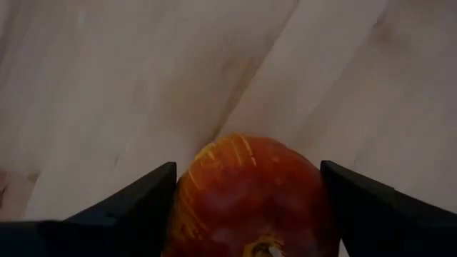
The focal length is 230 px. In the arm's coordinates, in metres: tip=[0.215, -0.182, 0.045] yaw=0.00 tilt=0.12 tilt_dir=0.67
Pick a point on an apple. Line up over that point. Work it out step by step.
Apple: at (249, 196)
Where the gripper would land: (251, 171)
Offset right in the image ≈ -0.007 m
Offset up in the image ≈ 0.008 m (measured in the arm's xy plane; from this camera angle, the point appears below the landing spot)
Image right, in the arm's axes = (cos(yaw), sin(yaw)) = (cos(0.00), sin(0.00)) = (1.000, 0.000)
Image up, in the arm's axes = (-sin(yaw), cos(yaw)) = (0.000, 1.000)
Move = offset right × image right + offset up × image up = -0.007 × (1.000, 0.000) + 0.008 × (0.000, 1.000) = (-0.007, 0.008) m
Target = tip + move = (0.215, -0.182) + (-0.007, 0.008) = (0.208, -0.174) m
Length of the move = √((-0.007)² + 0.008²) = 0.011 m
Lined up before the move (within 0.02 m)? 0.011 < 0.02, so yes
